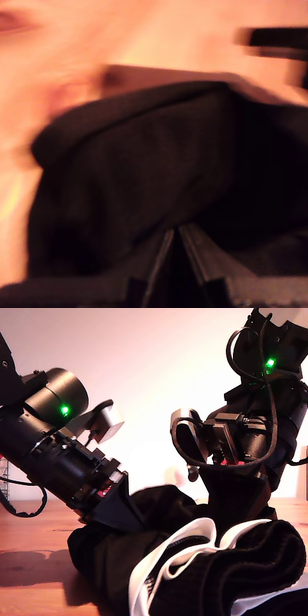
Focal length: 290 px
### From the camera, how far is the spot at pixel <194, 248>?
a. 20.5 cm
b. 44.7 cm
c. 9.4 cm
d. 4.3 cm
c

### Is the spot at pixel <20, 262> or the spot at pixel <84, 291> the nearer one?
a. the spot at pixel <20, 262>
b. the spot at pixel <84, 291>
b

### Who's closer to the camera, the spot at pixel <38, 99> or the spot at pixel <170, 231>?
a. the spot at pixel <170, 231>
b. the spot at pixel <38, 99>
a

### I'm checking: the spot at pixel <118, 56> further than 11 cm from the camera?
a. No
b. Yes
b

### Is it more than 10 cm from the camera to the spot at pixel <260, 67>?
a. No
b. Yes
b

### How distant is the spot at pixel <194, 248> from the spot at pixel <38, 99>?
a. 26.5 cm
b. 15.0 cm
b

